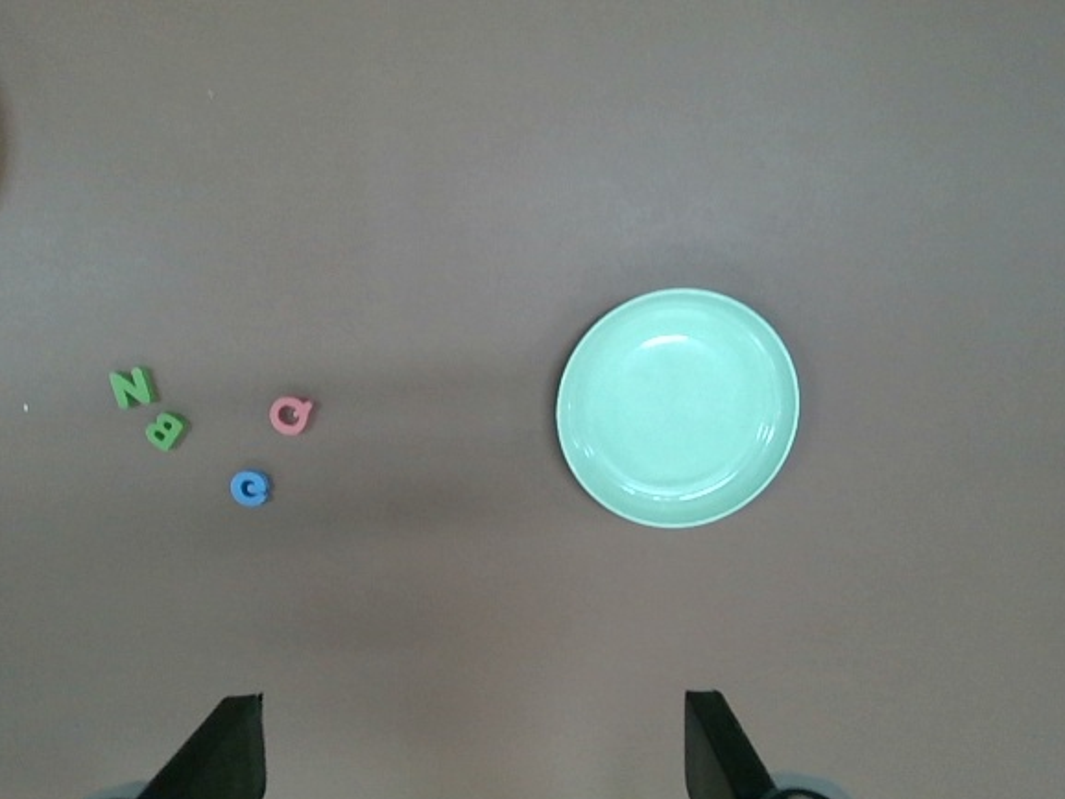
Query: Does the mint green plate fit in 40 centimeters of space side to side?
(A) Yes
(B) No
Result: (A) Yes
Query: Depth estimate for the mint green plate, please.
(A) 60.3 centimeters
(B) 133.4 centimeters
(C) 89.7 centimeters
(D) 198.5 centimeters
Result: (A) 60.3 centimeters
